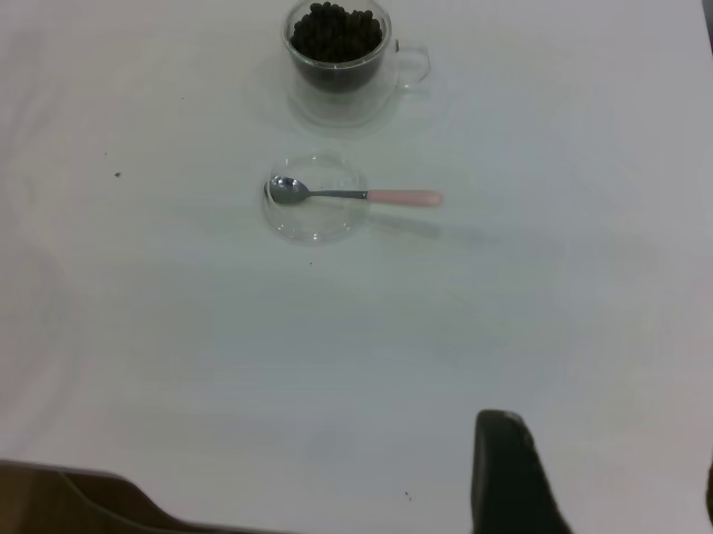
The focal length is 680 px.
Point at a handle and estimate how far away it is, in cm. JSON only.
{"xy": [425, 199], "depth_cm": 55.1}
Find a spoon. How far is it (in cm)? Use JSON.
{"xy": [285, 189], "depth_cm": 55.4}
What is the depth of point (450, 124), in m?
0.590
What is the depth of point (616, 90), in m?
0.604
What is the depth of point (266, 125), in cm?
59.1
